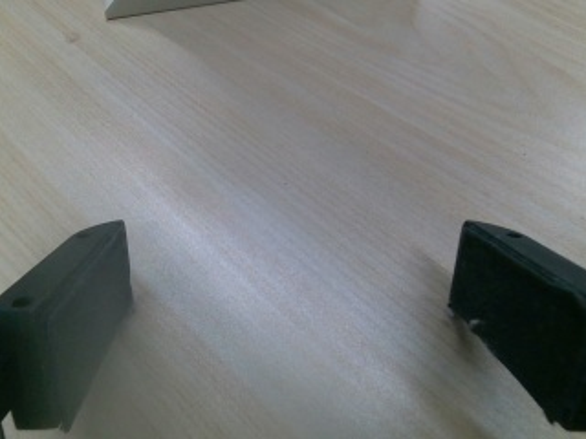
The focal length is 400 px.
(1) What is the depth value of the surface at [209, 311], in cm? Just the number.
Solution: 10.1
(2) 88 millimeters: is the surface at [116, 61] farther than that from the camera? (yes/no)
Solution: Yes.
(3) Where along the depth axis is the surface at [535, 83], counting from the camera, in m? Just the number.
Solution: 0.150
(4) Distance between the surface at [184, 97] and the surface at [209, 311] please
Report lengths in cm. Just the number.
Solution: 7.6
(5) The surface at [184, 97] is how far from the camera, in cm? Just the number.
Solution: 13.5
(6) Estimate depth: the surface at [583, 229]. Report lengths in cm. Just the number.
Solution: 12.2
